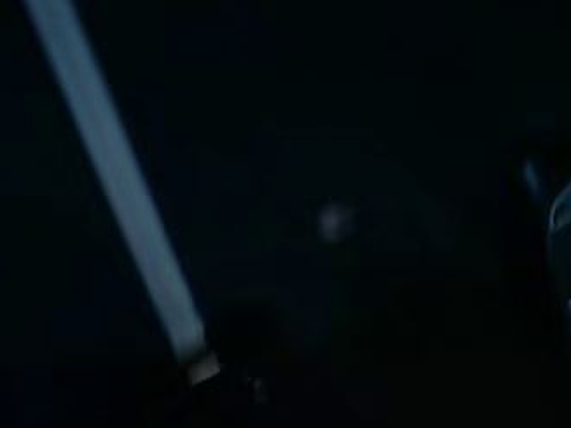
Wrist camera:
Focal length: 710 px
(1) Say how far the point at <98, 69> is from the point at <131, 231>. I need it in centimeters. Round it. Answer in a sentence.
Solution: They're about 14 cm apart.
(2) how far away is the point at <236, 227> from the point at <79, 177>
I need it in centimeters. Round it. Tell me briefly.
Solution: Roughly 14 cm.
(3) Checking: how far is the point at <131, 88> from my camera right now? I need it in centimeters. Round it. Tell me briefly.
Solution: Depth: 63 cm.
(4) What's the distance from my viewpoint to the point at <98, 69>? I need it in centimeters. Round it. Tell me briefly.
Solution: Roughly 64 cm from the viewpoint.
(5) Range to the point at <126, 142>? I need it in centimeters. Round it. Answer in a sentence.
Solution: The depth is 65 cm.
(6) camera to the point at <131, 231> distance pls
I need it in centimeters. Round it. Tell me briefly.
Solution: Estimated at 67 cm.
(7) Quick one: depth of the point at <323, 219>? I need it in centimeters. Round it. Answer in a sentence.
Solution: I'd say 63 cm.
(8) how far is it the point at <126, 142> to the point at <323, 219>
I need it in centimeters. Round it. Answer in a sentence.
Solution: It's about 18 cm.
